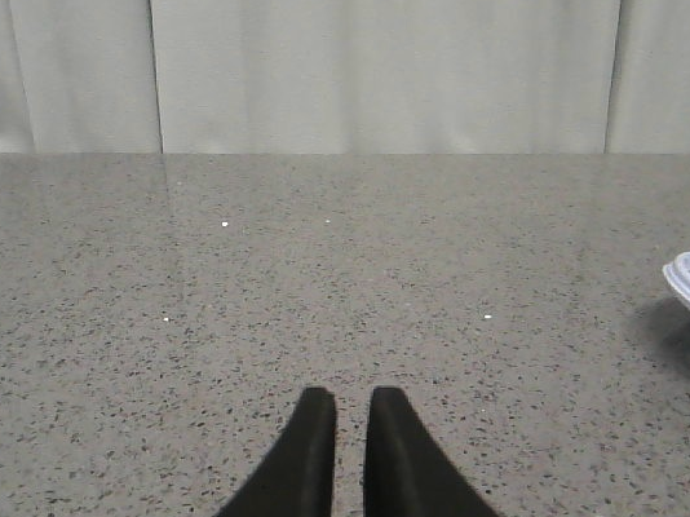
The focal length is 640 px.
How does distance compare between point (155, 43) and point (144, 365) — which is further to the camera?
point (155, 43)

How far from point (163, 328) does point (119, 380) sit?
0.145 ft

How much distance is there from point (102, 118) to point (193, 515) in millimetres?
483

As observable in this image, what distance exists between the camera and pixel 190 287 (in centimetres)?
36.0

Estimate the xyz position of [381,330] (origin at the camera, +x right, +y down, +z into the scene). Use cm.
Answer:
(1.8, 3.6, 31.8)

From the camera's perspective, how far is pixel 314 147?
62.3cm

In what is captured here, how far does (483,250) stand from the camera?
0.410m

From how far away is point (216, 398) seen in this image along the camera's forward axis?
10.50 inches

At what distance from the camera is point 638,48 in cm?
59.7

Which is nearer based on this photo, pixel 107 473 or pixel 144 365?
pixel 107 473

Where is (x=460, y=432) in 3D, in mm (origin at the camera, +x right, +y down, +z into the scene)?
(45, 67, 248)

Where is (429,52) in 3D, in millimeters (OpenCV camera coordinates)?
(80, -195, 602)

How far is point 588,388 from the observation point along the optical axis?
0.274 metres

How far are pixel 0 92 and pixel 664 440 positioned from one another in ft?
1.982

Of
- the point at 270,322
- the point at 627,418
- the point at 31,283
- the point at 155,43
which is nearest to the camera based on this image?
the point at 627,418

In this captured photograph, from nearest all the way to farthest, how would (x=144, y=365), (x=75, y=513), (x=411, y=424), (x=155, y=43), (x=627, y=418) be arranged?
(x=411, y=424) → (x=75, y=513) → (x=627, y=418) → (x=144, y=365) → (x=155, y=43)

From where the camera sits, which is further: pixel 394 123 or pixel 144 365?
pixel 394 123

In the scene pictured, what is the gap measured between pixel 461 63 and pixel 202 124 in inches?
9.97

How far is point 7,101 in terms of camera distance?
1.962 feet

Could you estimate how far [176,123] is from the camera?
23.88 inches

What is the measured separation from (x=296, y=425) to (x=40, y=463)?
17.8 cm

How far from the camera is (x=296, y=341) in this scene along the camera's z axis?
0.308 m

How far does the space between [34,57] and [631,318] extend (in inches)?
21.16
